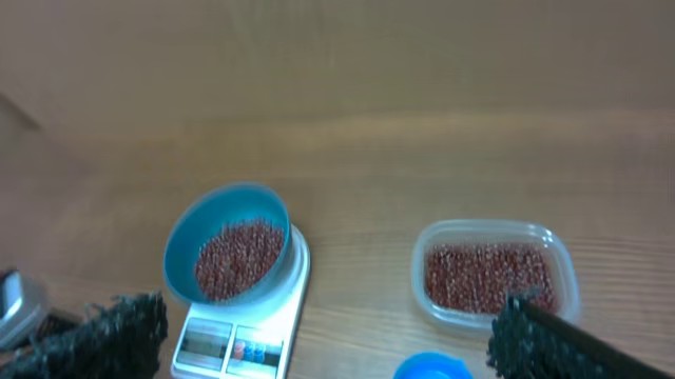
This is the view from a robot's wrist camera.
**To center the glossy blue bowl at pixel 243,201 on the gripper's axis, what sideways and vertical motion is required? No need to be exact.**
left by 13 centimetres / down by 15 centimetres

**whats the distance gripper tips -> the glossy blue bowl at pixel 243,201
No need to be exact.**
41 centimetres

